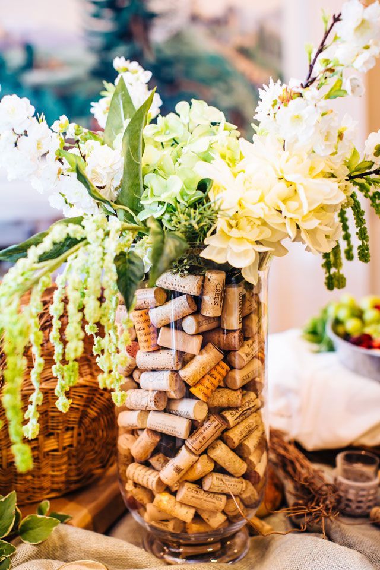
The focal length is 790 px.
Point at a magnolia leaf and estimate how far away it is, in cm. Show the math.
Location: (133, 162)
Opposite edges: (126, 220), (153, 91)
Apparent size = sqrt((153 - 126)^2 + (220 - 91)^2) = 132 px
Physical size ≈ 11.2 cm
Depth = focal length * physical size / apparent size = 790 * 11.2 / 132 = 67.0 cm
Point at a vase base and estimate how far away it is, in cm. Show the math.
Location: (200, 550)
Opposite edges: (146, 550), (248, 548)
Apparent size = sqrt((248 - 146)^2 + (550 - 548)^2) = 102 px
Physical size ≈ 9.7 cm
Depth = focal length * physical size / apparent size = 790 * 9.7 / 102 = 75.1 cm
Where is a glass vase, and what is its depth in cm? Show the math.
Location: (196, 412)
Opposite edges: (189, 560), (198, 258)
Apparent size = sqrt((198 - 189)^2 + (560 - 258)^2) = 302 px
Physical size ≈ 26.6 cm
Depth = focal length * physical size / apparent size = 790 * 26.6 / 302 = 69.6 cm
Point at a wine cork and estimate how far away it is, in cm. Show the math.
Location: (200, 497)
Opposite edges: (177, 490), (225, 505)
Apparent size = sqrt((225 - 177)^2 + (505 - 490)^2) = 50 px
Physical size ≈ 4.4 cm
Depth = focal length * physical size / apparent size = 790 * 4.4 / 50 = 69.5 cm
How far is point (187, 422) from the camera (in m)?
0.685
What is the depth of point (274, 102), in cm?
63.7
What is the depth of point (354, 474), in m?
0.851
